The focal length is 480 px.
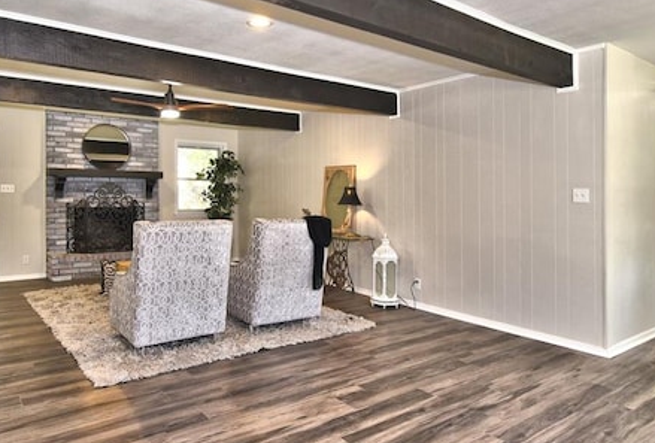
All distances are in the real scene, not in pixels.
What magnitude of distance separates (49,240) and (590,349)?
6.76 m

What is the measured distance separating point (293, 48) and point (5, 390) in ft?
10.6

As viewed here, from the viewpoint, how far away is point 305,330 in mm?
4486

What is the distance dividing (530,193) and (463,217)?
29.2 inches

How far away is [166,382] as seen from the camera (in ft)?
10.7

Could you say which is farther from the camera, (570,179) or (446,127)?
(446,127)

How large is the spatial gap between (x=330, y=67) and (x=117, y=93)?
8.35 feet

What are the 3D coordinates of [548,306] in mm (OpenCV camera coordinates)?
(1925, 734, 4422)

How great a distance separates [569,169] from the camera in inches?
165

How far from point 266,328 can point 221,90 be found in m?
2.23

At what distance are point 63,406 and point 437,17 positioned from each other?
327cm

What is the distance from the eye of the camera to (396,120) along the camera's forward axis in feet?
18.7

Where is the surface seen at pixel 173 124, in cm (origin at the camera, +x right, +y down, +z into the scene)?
(-261, -165, 788)

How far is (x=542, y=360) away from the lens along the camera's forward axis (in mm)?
3945

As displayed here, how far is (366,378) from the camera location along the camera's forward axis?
3.47 metres

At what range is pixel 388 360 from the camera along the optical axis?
12.6 ft

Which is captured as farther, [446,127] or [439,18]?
[446,127]

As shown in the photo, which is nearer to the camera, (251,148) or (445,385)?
(445,385)

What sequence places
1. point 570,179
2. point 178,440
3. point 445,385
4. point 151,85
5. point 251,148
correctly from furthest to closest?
point 251,148 → point 151,85 → point 570,179 → point 445,385 → point 178,440

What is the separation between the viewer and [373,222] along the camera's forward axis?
20.0ft

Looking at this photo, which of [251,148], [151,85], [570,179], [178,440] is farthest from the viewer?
[251,148]

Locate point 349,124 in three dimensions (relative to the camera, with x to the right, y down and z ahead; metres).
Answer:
(0.29, -1.31, 6.39)

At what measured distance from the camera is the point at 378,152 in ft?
19.6
